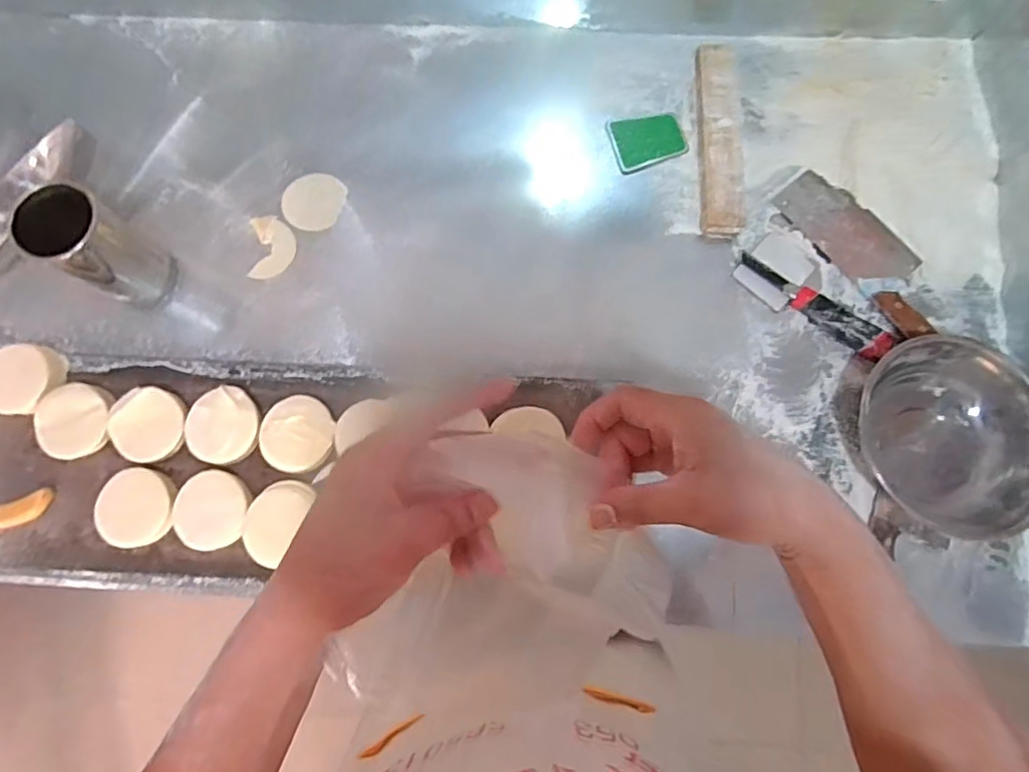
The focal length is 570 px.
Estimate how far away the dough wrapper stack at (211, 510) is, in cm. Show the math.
Opposite edges: (211, 469), (211, 551)
Physical size parallel to the image plane ≈ 9.6 cm
Apparent size = 551 − 469 = 82 px
Depth = focal length × physical size / apparent size = 570 × 9.6 / 82 = 66.7 cm
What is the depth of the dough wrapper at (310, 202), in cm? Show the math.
Opposite edges: (280, 202), (346, 202)
Physical size parallel to the image plane ≈ 8.9 cm
Apparent size = 346 − 280 = 66 px
Depth = focal length × physical size / apparent size = 570 × 8.9 / 66 = 76.9 cm
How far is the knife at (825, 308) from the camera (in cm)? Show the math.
Opposite edges: (736, 265), (887, 351)
Physical size parallel to the image plane ≈ 22.1 cm
Apparent size = √((887 − 736)² + (351 − 265)²) = 174 px
Depth = focal length × physical size / apparent size = 570 × 22.1 / 174 = 72.4 cm
